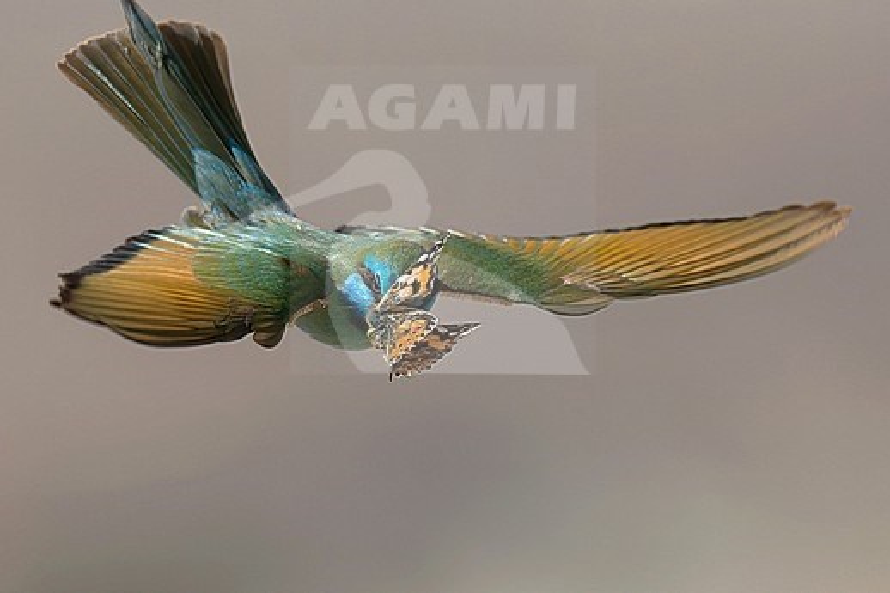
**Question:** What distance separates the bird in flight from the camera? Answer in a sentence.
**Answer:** Seen from the camera, the bird in flight lies at a depth of 82.8 centimetres.

